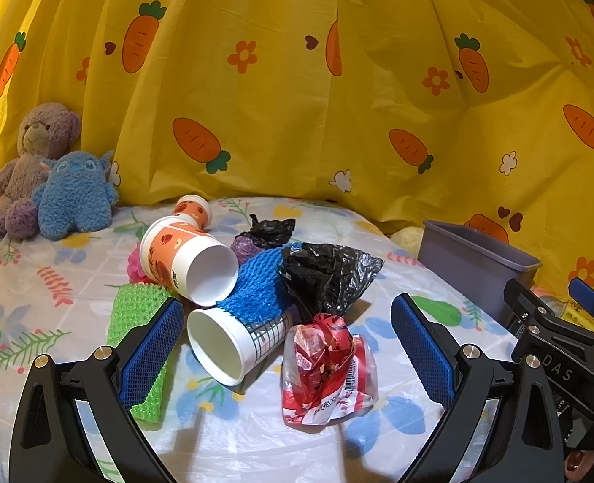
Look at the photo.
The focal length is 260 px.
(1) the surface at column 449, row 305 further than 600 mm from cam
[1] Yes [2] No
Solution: 2
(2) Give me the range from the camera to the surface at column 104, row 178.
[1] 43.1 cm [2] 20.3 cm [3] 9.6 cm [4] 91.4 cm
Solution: 1
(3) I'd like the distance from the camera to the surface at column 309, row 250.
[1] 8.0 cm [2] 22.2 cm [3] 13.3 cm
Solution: 2
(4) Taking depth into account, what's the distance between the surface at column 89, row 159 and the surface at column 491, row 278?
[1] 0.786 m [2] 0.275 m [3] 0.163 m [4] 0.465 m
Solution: 1
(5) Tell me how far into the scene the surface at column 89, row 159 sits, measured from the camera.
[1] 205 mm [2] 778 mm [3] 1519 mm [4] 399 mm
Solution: 4
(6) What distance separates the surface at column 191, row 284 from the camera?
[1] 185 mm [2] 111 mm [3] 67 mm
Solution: 1
